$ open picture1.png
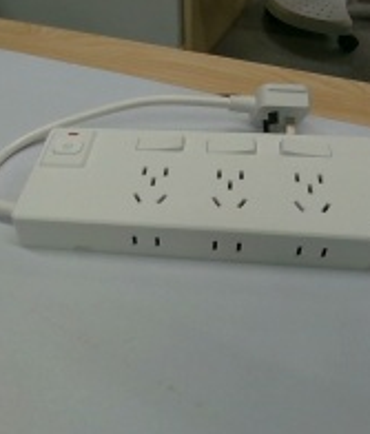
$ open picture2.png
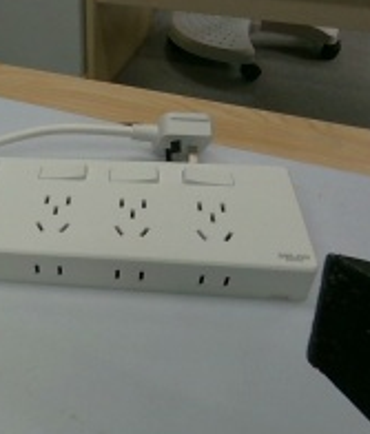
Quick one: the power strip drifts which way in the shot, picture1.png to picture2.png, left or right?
left

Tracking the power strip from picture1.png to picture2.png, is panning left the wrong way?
no

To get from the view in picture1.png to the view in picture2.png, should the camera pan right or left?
right

